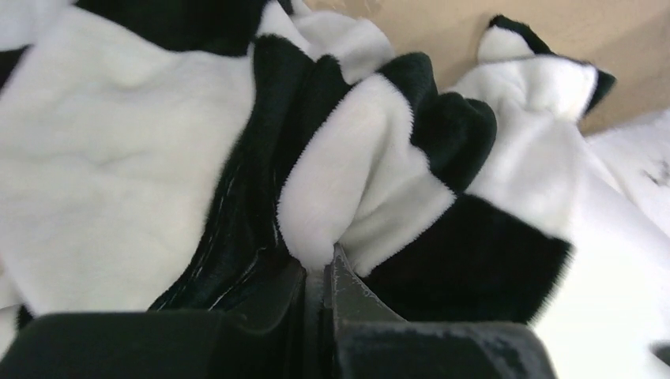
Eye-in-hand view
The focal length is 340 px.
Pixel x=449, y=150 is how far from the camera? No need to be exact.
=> 14 cm
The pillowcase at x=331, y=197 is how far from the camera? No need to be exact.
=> 12 cm
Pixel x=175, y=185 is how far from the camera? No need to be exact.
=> 18 cm
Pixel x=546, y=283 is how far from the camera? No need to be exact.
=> 13 cm
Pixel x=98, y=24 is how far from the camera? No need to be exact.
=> 18 cm
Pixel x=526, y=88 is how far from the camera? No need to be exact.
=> 22 cm
